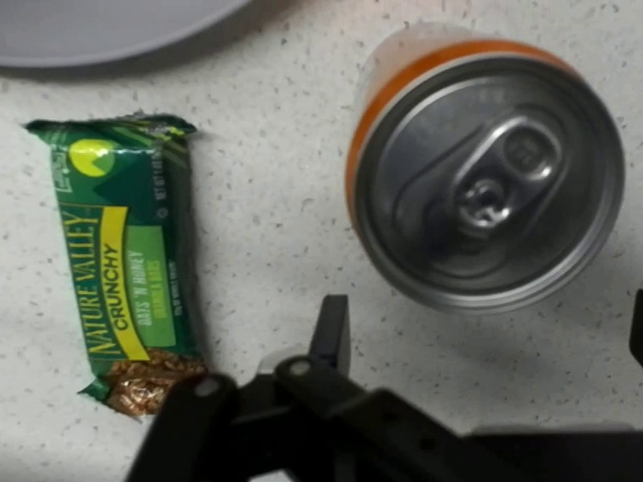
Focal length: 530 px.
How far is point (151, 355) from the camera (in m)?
0.21
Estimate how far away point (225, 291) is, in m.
0.23
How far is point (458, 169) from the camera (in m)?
0.10
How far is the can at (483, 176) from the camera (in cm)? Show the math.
Physical size ≈ 5.7 cm
Edge pixels: (459, 311), (509, 40)
Apparent size = √((509 - 459)² + (311 - 40)²) = 276 px
Depth = focal length × physical size / apparent size = 530 × 5.7 / 276 = 10.9 cm
